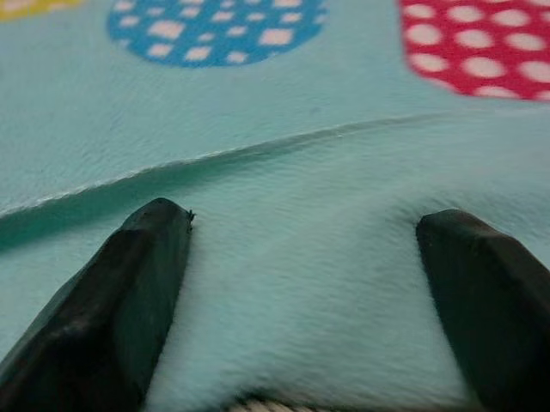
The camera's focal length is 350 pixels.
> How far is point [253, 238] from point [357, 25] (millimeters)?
136
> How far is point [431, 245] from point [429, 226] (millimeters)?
5
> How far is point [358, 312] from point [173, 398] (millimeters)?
45
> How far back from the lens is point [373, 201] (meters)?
0.100
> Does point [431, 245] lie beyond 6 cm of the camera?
yes
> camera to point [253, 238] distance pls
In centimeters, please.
9.6
